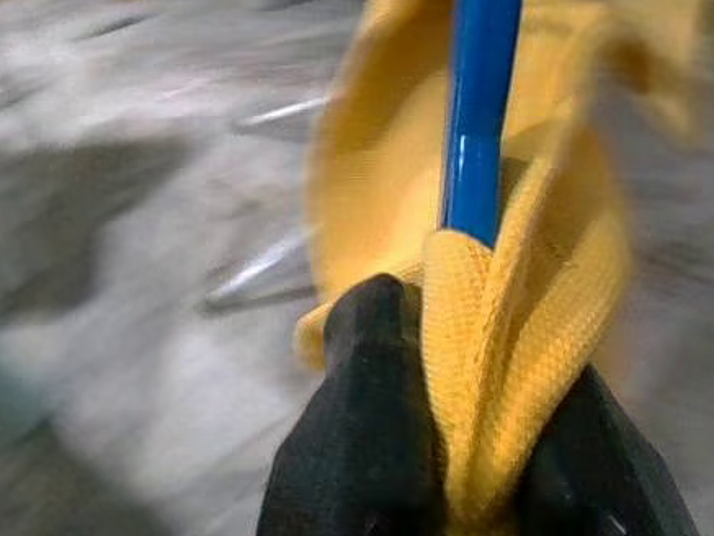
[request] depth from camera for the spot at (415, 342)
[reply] around 6.7 cm
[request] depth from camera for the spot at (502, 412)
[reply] around 6.1 cm
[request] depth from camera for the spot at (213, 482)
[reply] around 86.5 cm
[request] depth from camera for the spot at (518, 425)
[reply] around 5.9 cm
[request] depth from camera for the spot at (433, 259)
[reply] around 7.2 cm
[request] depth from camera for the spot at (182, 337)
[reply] around 102.6 cm
